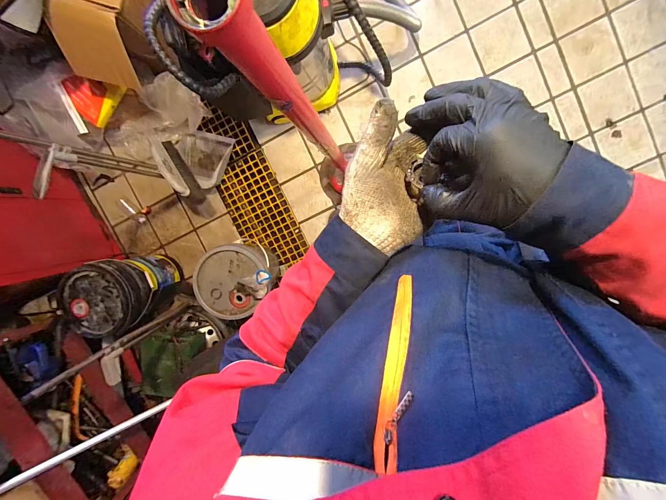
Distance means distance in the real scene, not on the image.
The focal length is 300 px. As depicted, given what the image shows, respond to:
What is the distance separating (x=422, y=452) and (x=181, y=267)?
1.730 metres

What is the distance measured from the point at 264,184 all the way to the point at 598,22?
1647 mm

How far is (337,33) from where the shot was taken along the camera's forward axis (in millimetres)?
1375

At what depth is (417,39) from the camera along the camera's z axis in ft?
4.451

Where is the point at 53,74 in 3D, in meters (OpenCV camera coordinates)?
(-1.094, -0.685, 1.173)

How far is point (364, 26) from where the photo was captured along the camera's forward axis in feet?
3.168

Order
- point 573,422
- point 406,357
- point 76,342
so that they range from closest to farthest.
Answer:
point 573,422 < point 406,357 < point 76,342

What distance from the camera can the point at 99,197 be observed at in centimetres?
163.9

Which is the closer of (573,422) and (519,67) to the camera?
(573,422)

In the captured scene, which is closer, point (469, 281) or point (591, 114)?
point (469, 281)

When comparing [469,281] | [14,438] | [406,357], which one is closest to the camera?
[406,357]

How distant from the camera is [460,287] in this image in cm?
28.1

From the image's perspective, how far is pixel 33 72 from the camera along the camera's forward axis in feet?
3.713

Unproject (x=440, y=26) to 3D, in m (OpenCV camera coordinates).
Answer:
(0.480, -1.004, 1.344)

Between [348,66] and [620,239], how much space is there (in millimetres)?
1430

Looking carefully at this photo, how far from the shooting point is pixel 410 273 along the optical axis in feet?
0.975

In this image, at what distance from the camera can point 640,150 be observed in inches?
52.25

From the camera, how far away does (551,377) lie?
0.605ft

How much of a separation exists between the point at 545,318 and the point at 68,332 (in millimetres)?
1630

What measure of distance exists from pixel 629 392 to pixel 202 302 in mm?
1301

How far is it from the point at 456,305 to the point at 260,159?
1434 mm

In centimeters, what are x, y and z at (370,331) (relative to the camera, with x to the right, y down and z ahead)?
(3.0, 6.5, 23.8)

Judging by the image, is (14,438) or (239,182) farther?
(239,182)
